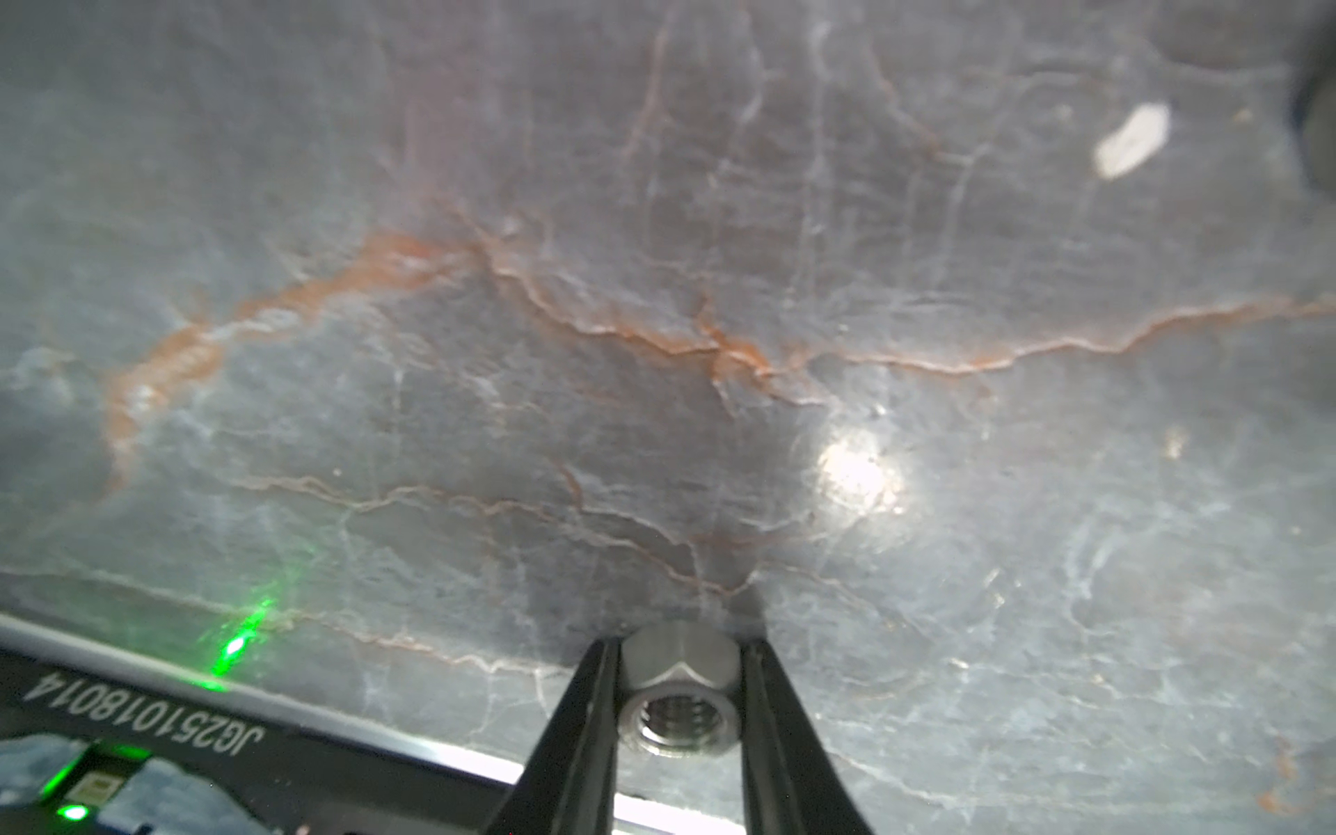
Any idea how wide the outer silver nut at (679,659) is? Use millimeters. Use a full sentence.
The outer silver nut at (679,659) has a width of 20 mm.
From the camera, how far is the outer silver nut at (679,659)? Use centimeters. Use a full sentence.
In this image, the depth of the outer silver nut at (679,659) is roughly 8.6 cm.
